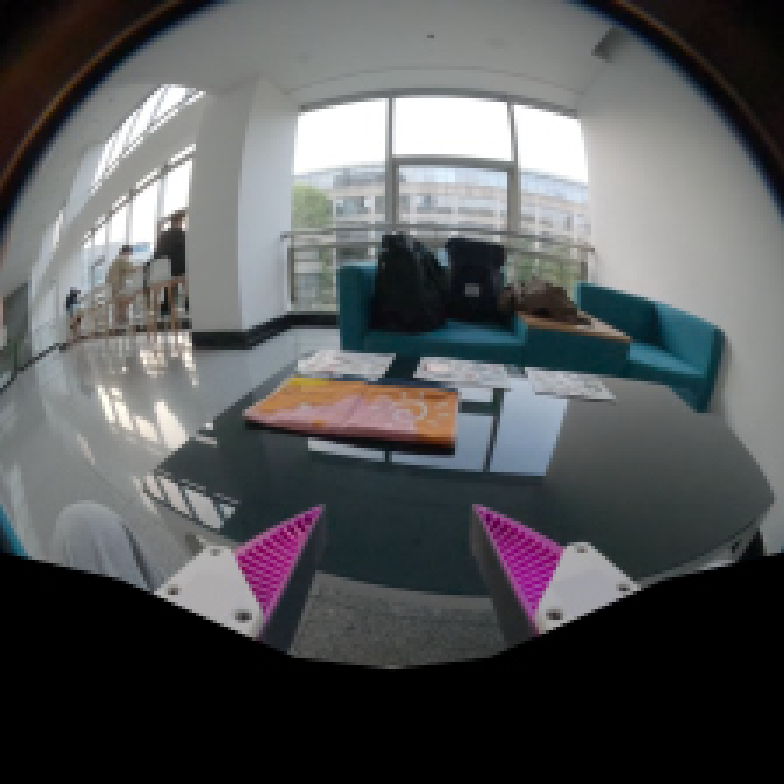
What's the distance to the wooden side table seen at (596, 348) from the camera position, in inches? 37.0 inches
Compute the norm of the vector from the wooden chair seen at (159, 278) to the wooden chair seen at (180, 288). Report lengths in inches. 27.9 inches
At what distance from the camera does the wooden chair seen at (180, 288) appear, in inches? 117.4 inches
